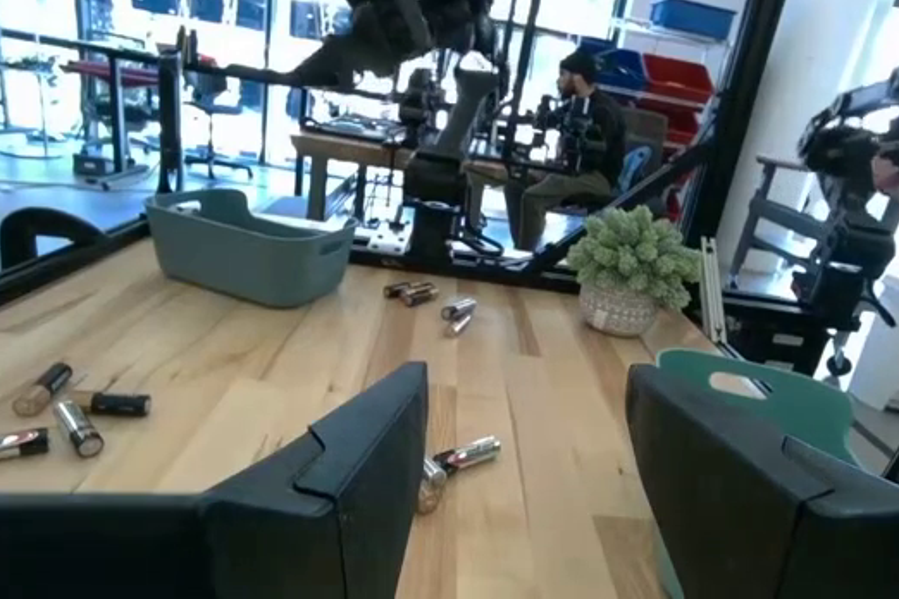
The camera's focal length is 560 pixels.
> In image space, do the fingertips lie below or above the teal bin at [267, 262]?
Below.
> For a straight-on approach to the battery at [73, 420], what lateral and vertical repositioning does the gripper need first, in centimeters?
Left: 24.3 cm, then down: 11.9 cm.
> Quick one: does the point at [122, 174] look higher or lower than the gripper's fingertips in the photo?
Higher.
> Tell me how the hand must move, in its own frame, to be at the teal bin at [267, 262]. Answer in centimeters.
Left: 19.9 cm, then down: 8.4 cm, then forward: 36.9 cm.
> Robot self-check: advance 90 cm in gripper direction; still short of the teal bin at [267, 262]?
No.
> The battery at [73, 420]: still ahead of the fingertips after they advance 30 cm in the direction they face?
No.
